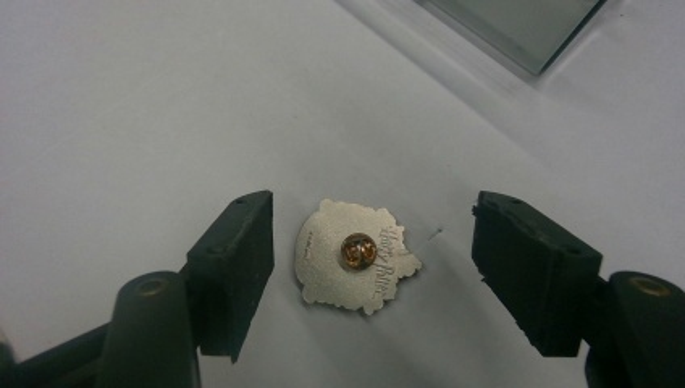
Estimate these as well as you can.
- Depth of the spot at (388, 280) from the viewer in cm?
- 11.2 cm
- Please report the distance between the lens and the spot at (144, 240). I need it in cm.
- 11.9 cm
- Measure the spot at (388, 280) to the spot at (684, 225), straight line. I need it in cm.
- 10.6 cm
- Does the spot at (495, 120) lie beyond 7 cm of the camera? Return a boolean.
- true
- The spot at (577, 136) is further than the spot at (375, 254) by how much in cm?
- 2.1 cm
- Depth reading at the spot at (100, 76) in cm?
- 14.1 cm
